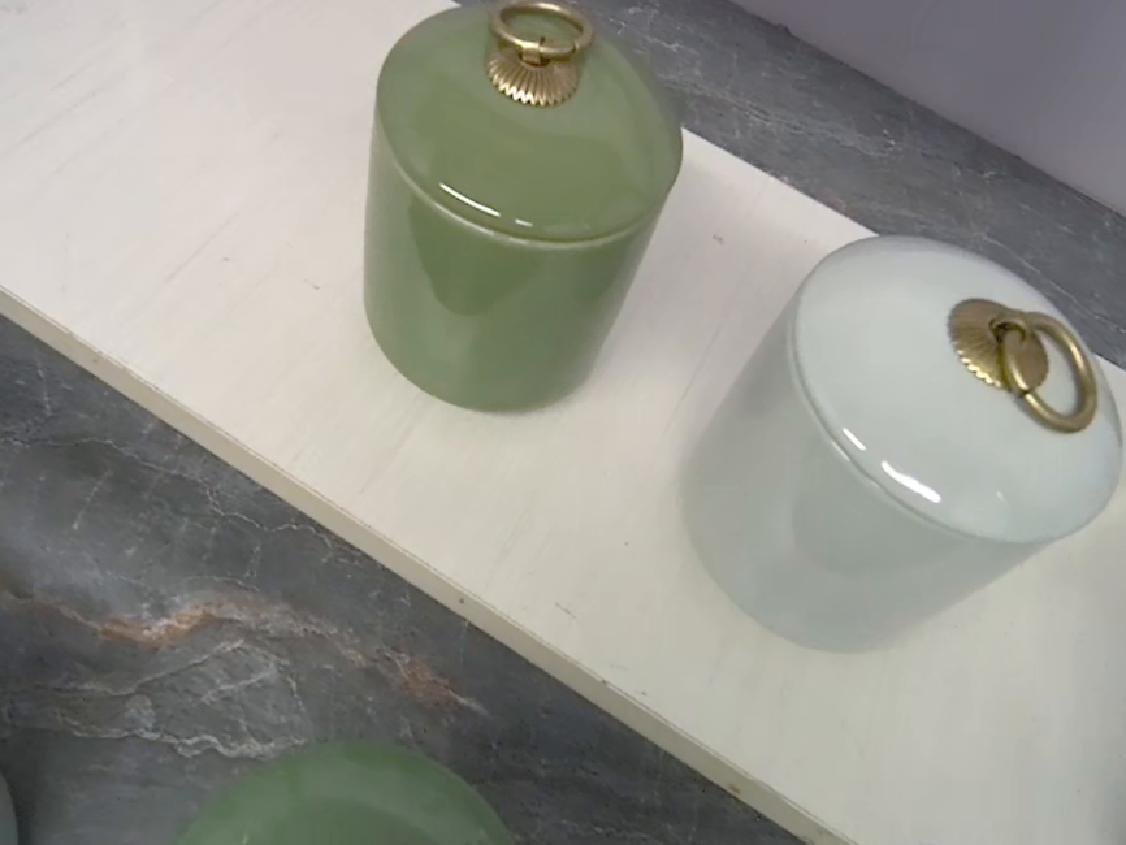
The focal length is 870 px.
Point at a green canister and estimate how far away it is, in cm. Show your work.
Position in the image: (525, 124)
Edge pixels: (370, 191), (656, 218)
Apparent size = √((656 - 370)² + (218 - 191)²) = 287 px
Real size ≈ 6.8 cm
Distance = focal length · real size / apparent size = 870 · 6.8 / 287 = 20.6 cm
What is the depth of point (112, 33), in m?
0.306
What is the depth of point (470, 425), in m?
0.253
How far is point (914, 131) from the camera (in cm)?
48.0
